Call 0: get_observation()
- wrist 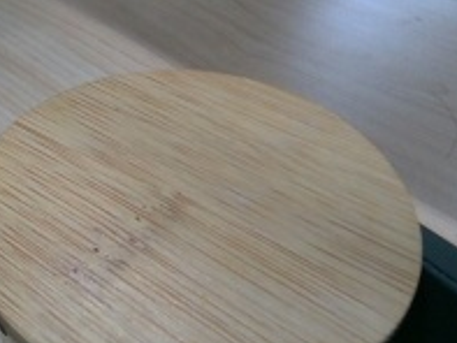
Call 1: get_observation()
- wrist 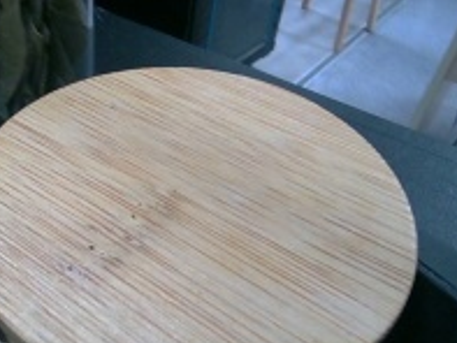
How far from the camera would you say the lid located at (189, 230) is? 2.9 in
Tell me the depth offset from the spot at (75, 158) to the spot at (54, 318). -0.8 in
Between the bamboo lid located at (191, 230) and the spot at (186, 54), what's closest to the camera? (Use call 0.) The bamboo lid located at (191, 230)
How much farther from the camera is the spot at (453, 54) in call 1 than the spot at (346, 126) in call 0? 52.0 in
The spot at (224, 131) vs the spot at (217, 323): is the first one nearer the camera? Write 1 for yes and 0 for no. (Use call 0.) 0
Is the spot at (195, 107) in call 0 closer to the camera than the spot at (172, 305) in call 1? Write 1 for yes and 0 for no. 0
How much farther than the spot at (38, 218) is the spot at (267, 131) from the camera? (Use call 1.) 0.9 in
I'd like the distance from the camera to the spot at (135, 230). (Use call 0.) 2.9 in
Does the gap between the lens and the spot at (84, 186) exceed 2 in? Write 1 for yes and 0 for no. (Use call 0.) 1
